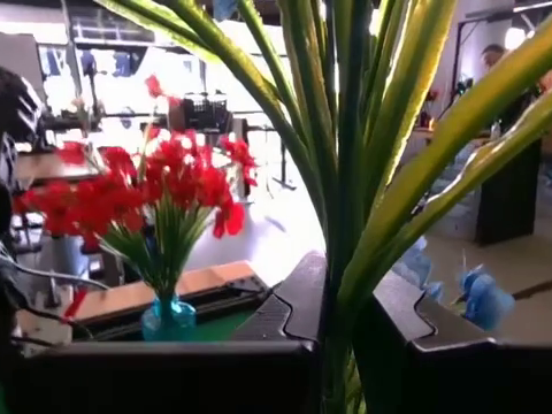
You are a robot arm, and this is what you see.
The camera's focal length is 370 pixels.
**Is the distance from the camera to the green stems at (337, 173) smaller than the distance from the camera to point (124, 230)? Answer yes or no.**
yes

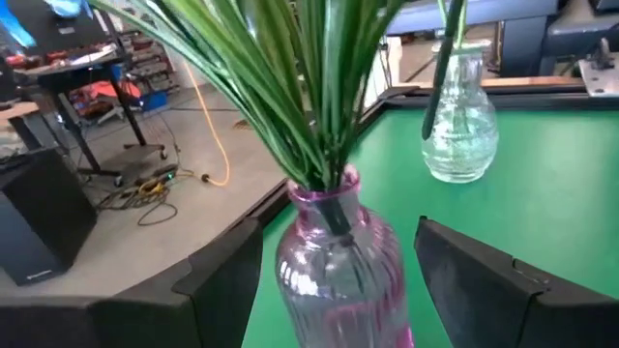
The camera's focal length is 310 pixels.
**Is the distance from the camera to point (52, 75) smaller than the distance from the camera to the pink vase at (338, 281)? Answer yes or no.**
no

